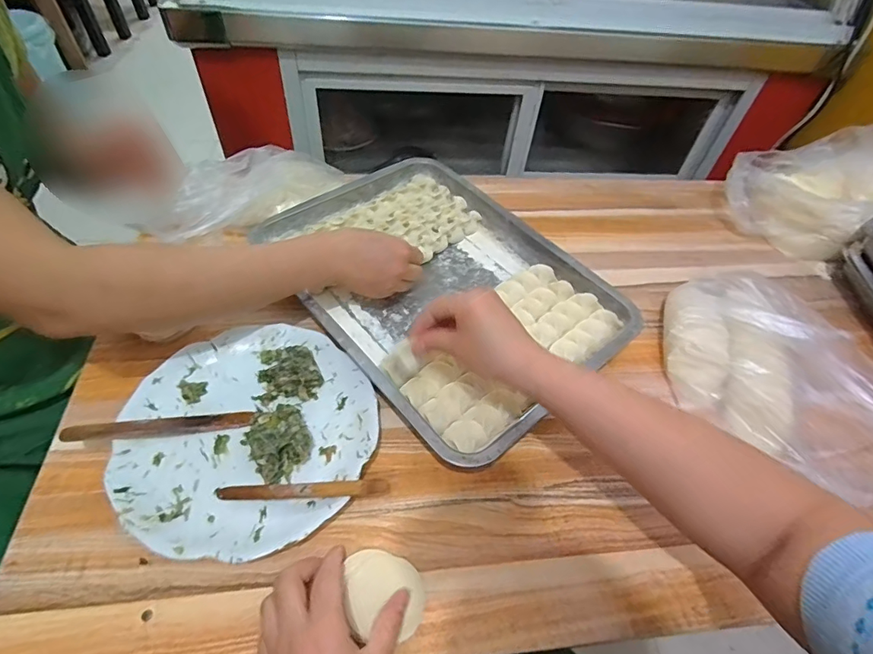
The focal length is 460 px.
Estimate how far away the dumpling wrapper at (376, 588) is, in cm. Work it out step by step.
Edges: (366, 548), (366, 642)
Real span ≈ 7.1 cm
Apparent span = 642 - 548 = 94 px
Distance = focal length · real span / apparent span = 460 · 7.1 / 94 = 34.7 cm
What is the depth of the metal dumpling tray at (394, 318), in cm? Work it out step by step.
Edges: (320, 194), (530, 431)
Real span ≈ 36.3 cm
Apparent span = √((530 - 320)² + (431 - 194)²) = 317 px
Distance = focal length · real span / apparent span = 460 · 36.3 / 317 = 52.7 cm
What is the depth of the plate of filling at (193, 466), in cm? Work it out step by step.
Edges: (112, 444), (378, 442)
Real span ≈ 23.9 cm
Apparent span = √((378 - 112)² + (444 - 442)²) = 266 px
Distance = focal length · real span / apparent span = 460 · 23.9 / 266 = 41.3 cm
